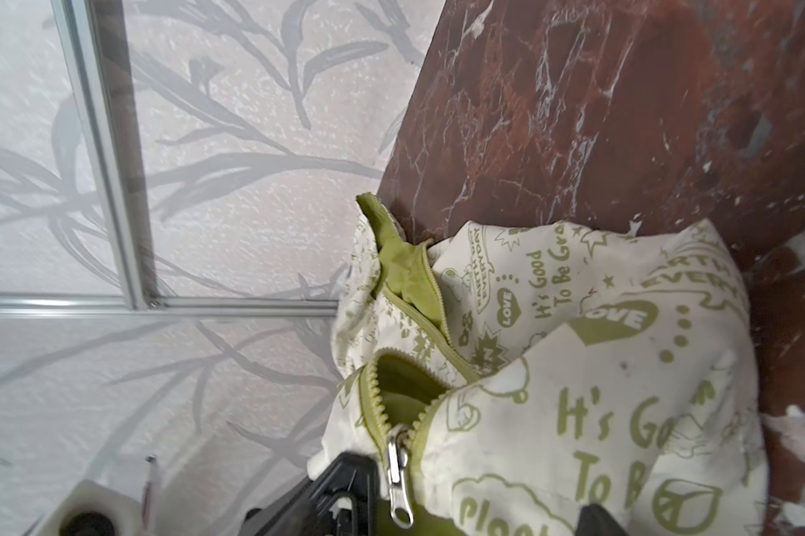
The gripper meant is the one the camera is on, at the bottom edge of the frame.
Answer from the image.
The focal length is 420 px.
Is the jacket @ (602, 372) left or right of the gripper, and by how much?
58 mm to the right
Report the distance the jacket @ (602, 372) lies ahead of the fingertips along the gripper's heading.
54 mm
